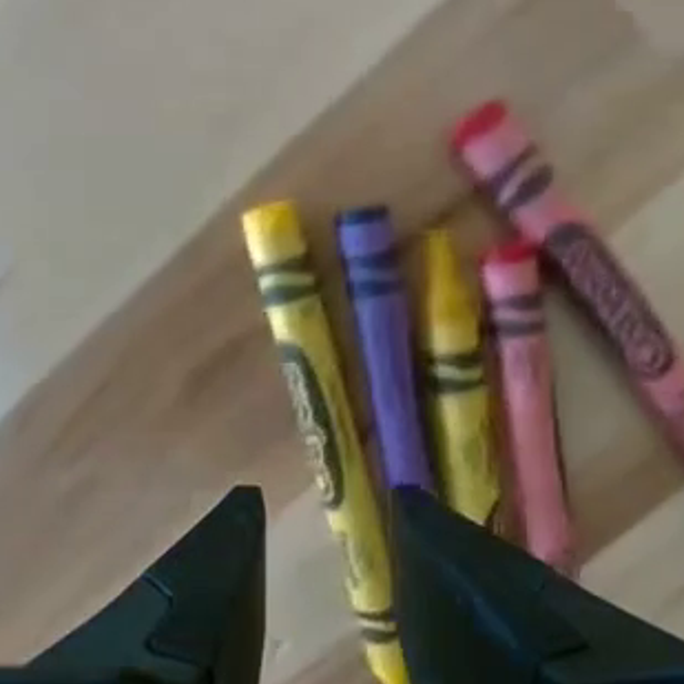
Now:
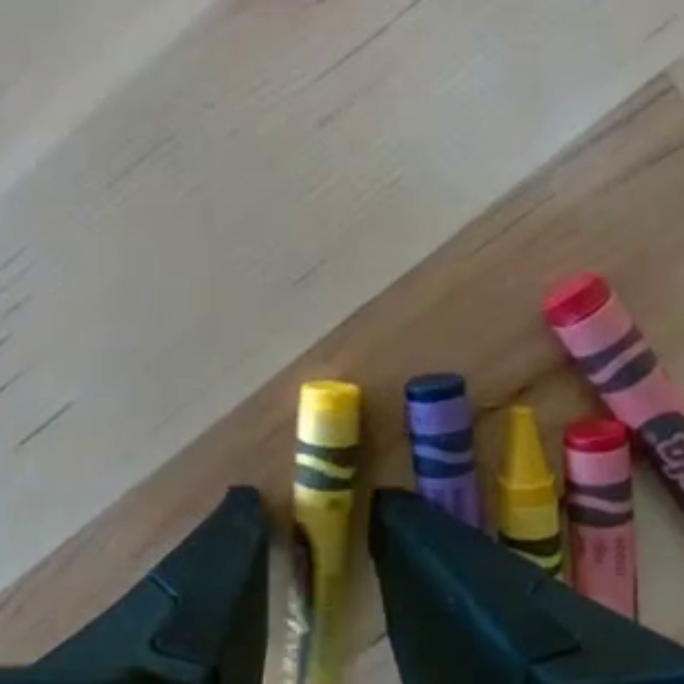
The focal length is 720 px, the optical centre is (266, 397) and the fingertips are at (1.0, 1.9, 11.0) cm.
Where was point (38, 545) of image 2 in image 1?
[3, 399]
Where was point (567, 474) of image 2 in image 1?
[484, 292]
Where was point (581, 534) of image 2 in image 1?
[499, 347]
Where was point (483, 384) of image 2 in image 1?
[406, 211]
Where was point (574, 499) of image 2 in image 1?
[491, 315]
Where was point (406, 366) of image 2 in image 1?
[333, 193]
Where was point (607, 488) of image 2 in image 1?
[519, 299]
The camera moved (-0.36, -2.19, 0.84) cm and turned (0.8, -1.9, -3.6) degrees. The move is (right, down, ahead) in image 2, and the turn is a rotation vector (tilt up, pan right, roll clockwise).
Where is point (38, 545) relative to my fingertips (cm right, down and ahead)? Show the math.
In image 1: (3, 399)
Lens distortion: small
Corrected for the turn = (3, 399) rotated by (-0.8, 1.9, 3.6) degrees = (30, 393)
Shift in y = 393 - 545 = -152 px
Pixels from centre = 393 - 397 = -4 px
Depth = (focal length × move down - pixels from centre × move ahead) / shift = (720 × (-2.19) - (-4) × 0.84) / (-152) = (-1576.8 - (-3.36)) / (-152) = -1573.44 / (-152) = 10.4 cm
Right of the camera = (x - centre x) × depth / focal length = (38 - 266) × 10.4 / 720 = -3.3 cm
Down from the camera = (y - centre y) × depth / focal length = (545 - 397) × 10.4 / 720 = 2.1 cm
From the fingertips = (right, down, depth) - fingertips = (-3.3, 2.1, 10.4) - (1.0, 1.9, 11.0) = (-4.3, 0.2, -0.6) cm
Is that point where the fingertips would close? maybe
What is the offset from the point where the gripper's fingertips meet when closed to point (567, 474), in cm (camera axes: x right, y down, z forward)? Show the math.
In image 1: (484, 292)
Lens distortion: small
Corrected for the turn = (484, 292) rotated by (-0.8, 1.9, 3.6) degrees = (516, 316)
Shift in y = 316 - 474 = -158 px
Pixels from centre = 316 - 397 = -81 px
Depth = (focal length × move down - pixels from centre × move ahead) / shift = (720 × (-2.19) - (-81) × 0.84) / (-158) = (-1576.8 - (-68.04)) / (-158) = -1508.76 / (-158) = 9.5 cm
Right of the camera = (x - centre x) × depth / focal length = (567 - 266) × 9.5 / 720 = 4.0 cm
Down from the camera = (y - centre y) × depth / focal length = (474 - 397) × 9.5 / 720 = 1.0 cm
From the fingertips = (right, down, depth) - fingertips = (4.0, 1.0, 9.5) - (1.0, 1.9, 11.0) = (3.0, -0.9, -1.5) cm
Is that point where the fingertips would close? maybe
